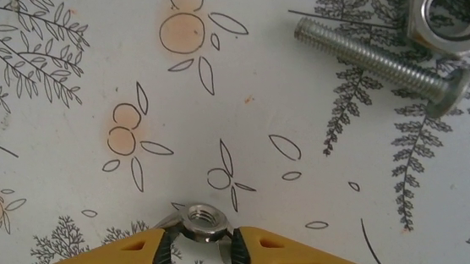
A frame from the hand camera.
To reach the small silvery wing nut @ (204, 222) starting at the silvery screw @ (375, 63), which would be the wrong way to move in the image, right or left?
Answer: right
Would it be wrong to say the silvery hex nut @ (441, 3) is in the right half of the picture?
Answer: no
Suppose a gust pushed the silvery screw @ (375, 63) rightward in the camera's view. Would that bring it nearer to the small silvery wing nut @ (204, 222) side to side?
Answer: no
Where would the silvery hex nut @ (441, 3) land, bottom or top, once the image is given a quarter-turn clockwise?
Answer: bottom
Sorting the silvery hex nut @ (441, 3) and the small silvery wing nut @ (204, 222) by pixel row counted from the top, largest first, which ends up first in the list: the silvery hex nut @ (441, 3) or the small silvery wing nut @ (204, 222)?
Answer: the small silvery wing nut
